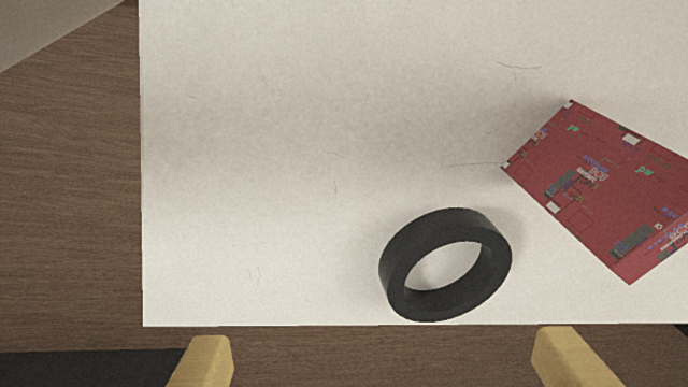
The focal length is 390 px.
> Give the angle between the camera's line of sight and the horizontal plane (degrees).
54
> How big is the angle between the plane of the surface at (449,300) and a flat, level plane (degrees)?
90
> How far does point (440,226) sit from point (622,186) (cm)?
11.0
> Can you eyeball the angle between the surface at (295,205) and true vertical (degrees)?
90
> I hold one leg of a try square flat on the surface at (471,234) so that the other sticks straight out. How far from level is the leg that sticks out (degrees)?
90
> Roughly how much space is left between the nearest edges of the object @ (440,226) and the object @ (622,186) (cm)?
3.5
